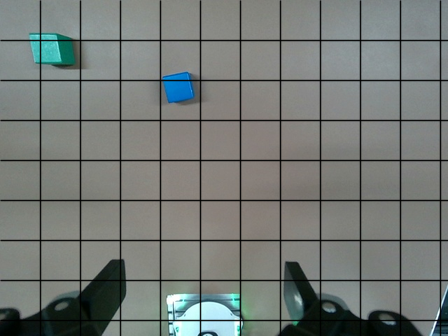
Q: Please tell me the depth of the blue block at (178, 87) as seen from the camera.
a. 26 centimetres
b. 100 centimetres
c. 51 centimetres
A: c.
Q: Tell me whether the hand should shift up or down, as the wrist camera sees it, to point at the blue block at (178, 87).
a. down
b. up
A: b.
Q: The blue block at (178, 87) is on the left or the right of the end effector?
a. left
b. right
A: a.
